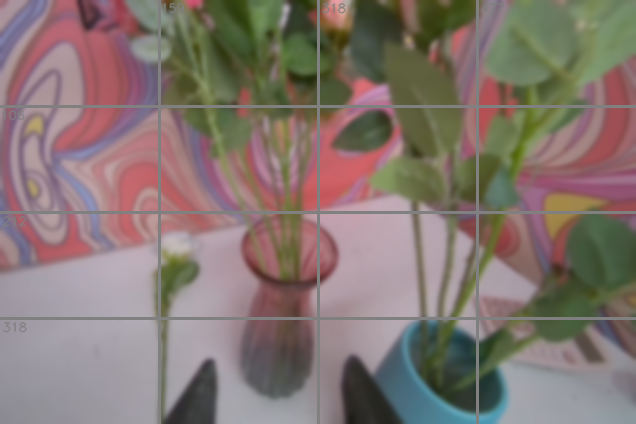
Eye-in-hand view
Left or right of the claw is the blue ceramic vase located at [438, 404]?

The blue ceramic vase located at [438, 404]? right.

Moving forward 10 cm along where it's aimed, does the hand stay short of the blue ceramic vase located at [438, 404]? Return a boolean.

False

